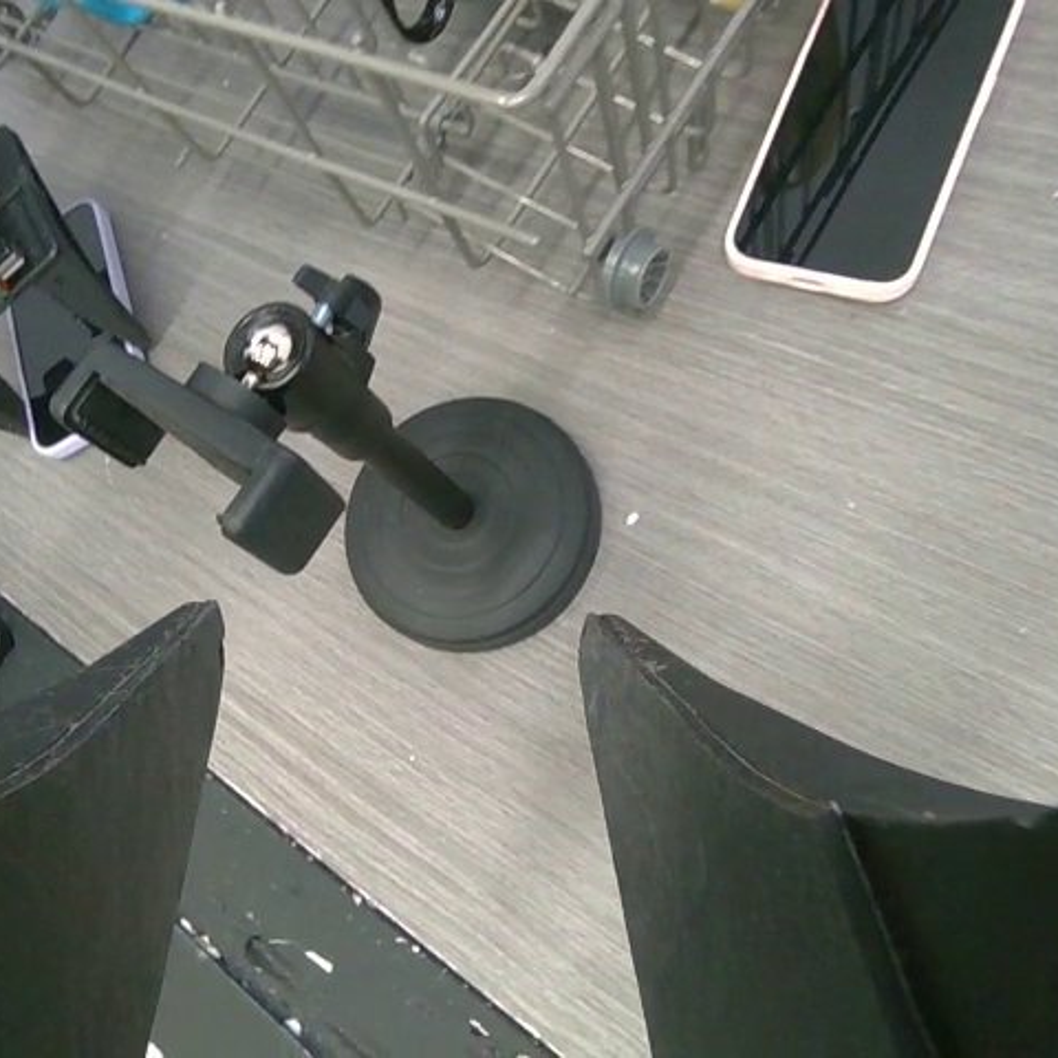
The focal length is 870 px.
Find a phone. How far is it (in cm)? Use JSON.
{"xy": [854, 177], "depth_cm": 34.9}
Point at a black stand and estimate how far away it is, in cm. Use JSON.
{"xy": [477, 505], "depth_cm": 35.9}
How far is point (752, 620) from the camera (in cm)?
32.8
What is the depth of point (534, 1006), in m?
0.320
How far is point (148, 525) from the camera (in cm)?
44.0
